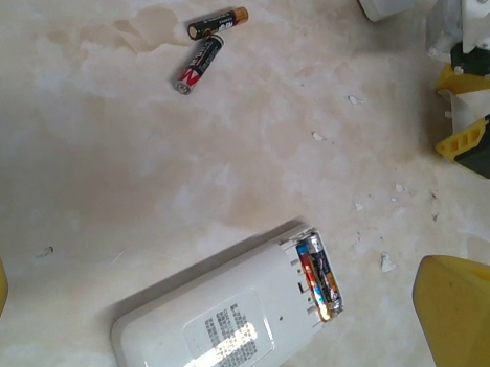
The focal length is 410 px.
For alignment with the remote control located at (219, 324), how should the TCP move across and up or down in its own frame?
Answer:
right 0.2 inches / down 3.6 inches
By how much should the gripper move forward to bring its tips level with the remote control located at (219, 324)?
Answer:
2.3 inches
